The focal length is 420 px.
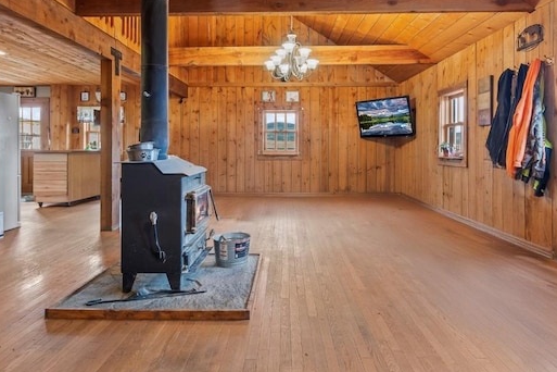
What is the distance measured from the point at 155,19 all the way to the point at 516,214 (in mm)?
4170

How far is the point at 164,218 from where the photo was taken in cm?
274

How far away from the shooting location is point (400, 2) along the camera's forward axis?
14.6 ft

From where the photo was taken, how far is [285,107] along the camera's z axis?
9.48 metres

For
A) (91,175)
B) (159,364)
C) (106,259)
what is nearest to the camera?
(159,364)

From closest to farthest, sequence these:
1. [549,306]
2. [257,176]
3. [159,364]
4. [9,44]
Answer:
[159,364], [549,306], [9,44], [257,176]

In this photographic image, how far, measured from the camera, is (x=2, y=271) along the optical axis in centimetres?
343

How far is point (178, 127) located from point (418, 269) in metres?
7.19

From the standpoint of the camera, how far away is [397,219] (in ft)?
20.5

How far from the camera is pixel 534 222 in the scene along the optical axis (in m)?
4.35

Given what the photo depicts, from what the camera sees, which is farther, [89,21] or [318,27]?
[318,27]

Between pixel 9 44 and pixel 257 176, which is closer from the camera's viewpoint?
pixel 9 44

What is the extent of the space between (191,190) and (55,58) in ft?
16.0

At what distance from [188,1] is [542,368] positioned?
437 cm

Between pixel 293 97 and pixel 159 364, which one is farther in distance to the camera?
pixel 293 97

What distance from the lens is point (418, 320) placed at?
2.52 m

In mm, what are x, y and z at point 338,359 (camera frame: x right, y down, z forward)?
(290, 843, 2038)

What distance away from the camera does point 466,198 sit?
19.7 ft

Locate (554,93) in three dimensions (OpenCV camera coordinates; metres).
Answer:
(2.57, -0.86, 3.99)

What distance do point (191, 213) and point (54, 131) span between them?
26.9 ft

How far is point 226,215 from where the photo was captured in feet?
21.4

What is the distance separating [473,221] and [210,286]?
4.15m

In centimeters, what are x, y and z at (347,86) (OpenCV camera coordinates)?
(153, -220, 936)
